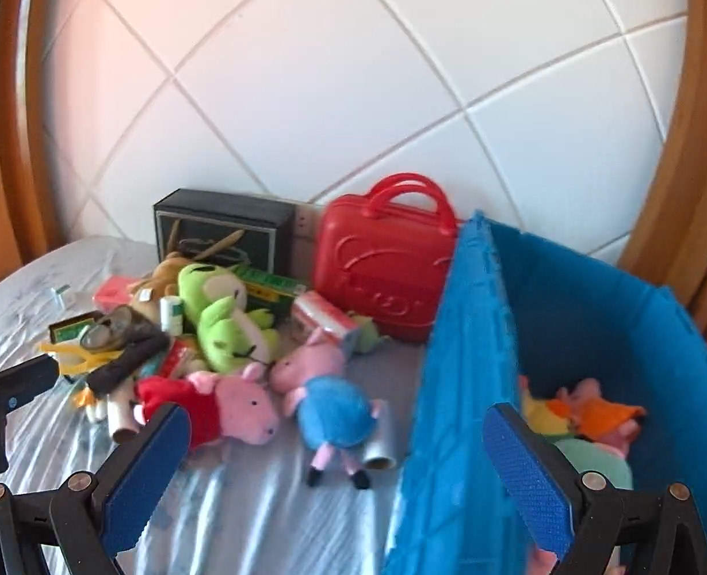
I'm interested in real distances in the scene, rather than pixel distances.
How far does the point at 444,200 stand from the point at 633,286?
0.365 m

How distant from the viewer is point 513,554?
0.119 meters

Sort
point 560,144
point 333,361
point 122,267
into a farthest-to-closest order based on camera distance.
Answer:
point 122,267
point 560,144
point 333,361

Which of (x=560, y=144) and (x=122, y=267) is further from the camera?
(x=122, y=267)

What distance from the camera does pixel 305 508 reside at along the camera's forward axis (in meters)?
0.380

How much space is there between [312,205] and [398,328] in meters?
0.304

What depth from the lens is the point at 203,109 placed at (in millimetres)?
619

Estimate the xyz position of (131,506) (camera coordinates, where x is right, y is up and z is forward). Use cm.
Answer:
(-5.4, -5.3, 6.2)

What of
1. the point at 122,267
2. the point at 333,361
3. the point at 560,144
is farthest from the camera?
the point at 122,267

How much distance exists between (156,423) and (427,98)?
64.9 cm

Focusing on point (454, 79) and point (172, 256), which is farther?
point (172, 256)

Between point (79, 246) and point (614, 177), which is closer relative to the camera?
point (614, 177)

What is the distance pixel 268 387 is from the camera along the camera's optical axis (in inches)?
20.89

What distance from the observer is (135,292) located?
54.4 cm

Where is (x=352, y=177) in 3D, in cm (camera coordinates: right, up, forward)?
(0.0, 21.6, 67.7)

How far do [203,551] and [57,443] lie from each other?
274 mm

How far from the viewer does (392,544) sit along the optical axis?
35.3cm

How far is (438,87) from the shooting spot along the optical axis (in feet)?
1.834

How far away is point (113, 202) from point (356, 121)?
0.653 metres

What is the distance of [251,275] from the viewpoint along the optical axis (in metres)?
0.644

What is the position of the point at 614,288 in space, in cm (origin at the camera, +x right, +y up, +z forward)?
(43.5, 0.4, 47.6)

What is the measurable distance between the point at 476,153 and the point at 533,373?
1.389 feet

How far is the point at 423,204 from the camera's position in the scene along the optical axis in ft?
2.085
